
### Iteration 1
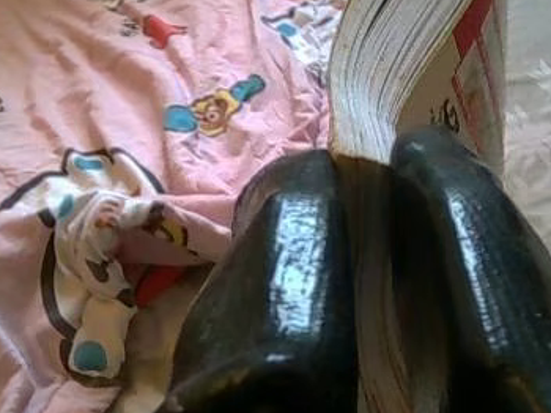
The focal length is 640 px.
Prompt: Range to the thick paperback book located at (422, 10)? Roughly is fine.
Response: 11 cm

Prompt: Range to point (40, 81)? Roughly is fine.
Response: 80 cm

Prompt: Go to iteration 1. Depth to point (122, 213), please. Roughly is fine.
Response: 48 cm


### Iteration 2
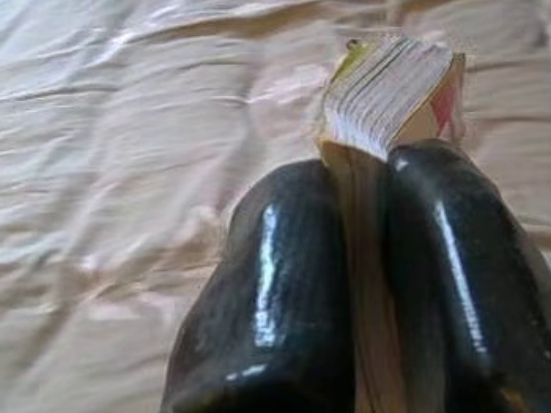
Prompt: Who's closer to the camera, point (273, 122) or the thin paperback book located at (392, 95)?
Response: the thin paperback book located at (392, 95)

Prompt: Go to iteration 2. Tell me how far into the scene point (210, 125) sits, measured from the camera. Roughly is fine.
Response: 55 cm

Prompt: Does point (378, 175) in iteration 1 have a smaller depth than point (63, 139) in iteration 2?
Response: yes

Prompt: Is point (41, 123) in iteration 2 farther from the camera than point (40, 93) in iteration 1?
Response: no

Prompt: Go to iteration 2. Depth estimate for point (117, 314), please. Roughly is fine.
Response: 41 cm

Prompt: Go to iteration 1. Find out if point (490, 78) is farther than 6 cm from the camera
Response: yes

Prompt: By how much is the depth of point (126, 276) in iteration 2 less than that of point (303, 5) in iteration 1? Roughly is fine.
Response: 37 cm

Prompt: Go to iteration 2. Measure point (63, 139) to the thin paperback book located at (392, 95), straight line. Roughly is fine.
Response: 51 cm

